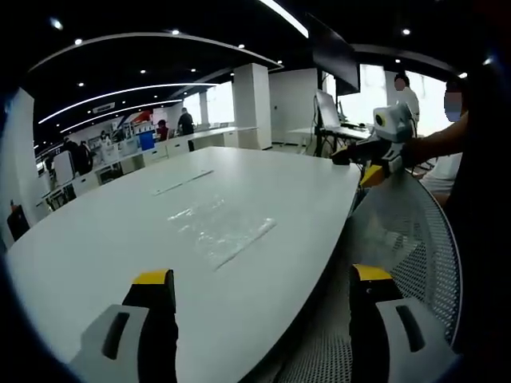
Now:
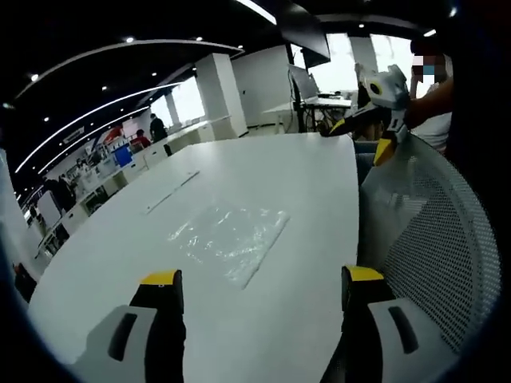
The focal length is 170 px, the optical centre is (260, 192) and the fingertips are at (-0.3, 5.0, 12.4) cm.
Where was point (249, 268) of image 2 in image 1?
[227, 255]
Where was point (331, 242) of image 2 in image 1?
[306, 252]
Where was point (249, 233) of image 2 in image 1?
[237, 229]
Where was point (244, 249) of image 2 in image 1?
[229, 240]
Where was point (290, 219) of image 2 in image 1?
[275, 226]
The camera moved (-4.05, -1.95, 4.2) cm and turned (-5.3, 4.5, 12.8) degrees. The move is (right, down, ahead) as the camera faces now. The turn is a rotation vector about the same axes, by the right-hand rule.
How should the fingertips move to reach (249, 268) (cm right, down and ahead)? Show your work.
Match in image 1: (227, 255)
Lens distortion: small
With the camera's turn undone = (227, 255) rotated by (5.3, -4.5, -12.8) degrees = (227, 246)
Disparity in x = 227 - 249 = -22 px
Pixels from centre = 227 - 260 = -33 px
Depth = (focal length · move right - pixels from centre · move ahead) / disparity = (170 · (-4.05) - (-33) · 4.2) / (-22) = (-688.5 - (-138.6)) / (-22) = -549.9 / (-22) = 25.0 cm
Right of the camera ≈ -1.8 cm
Down from the camera ≈ 12.2 cm
From the fingertips = (right, down, depth) - fingertips = (-1.8, 12.2, 25.0) - (-0.3, 5.0, 12.4) = (-1.5, 7.2, 12.6) cm
Between the fingers? no
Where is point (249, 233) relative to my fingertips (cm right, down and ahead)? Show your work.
Match in image 1: (237, 229)
Lens distortion: small
With the camera's turn undone = (237, 229) rotated by (5.3, -4.5, -12.8) degrees = (231, 219)
Disparity in x = 231 - 249 = -18 px
Pixels from centre = 231 - 260 = -29 px
Depth = (focal length · move right - pixels from centre · move ahead) / disparity = (170 · (-4.05) - (-29) · 4.2) / (-18) = (-688.5 - (-121.8)) / (-18) = -566.7 / (-18) = 31.5 cm
Right of the camera ≈ -2.1 cm
Down from the camera ≈ 7.8 cm
From the fingertips = (right, down, depth) - fingertips = (-2.1, 7.8, 31.5) - (-0.3, 5.0, 12.4) = (-1.8, 2.8, 19.1) cm
Between the fingers? no
